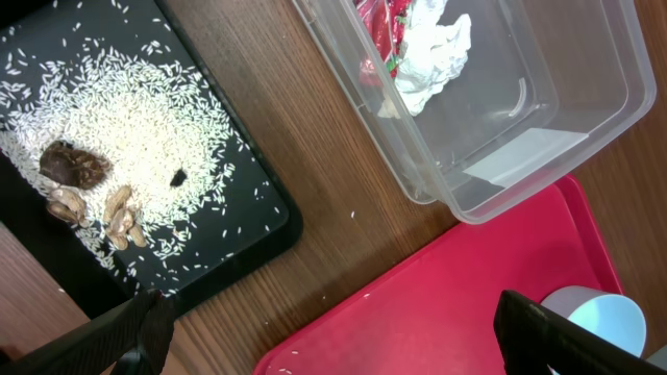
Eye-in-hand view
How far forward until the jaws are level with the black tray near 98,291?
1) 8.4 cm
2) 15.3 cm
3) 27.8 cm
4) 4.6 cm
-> 2
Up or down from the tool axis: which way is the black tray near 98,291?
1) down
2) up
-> 1
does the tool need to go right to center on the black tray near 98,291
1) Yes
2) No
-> 2
